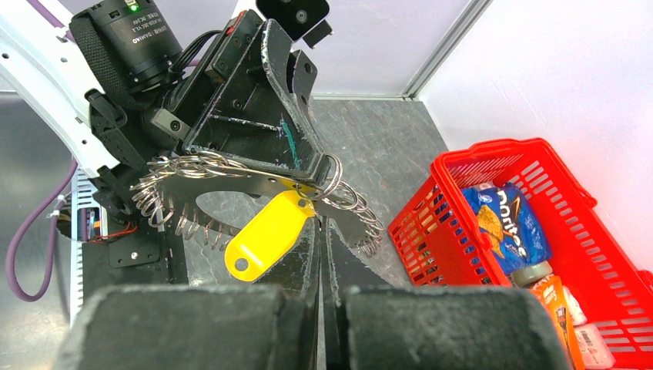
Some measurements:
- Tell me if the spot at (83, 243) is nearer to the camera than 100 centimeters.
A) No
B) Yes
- B
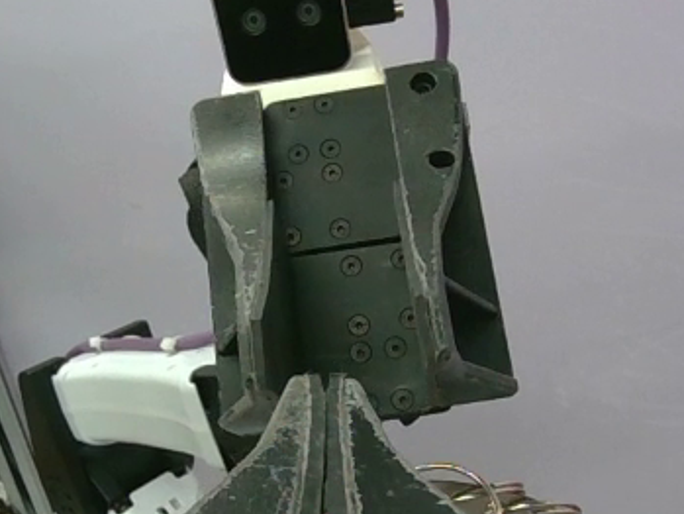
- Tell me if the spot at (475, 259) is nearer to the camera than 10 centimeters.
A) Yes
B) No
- B
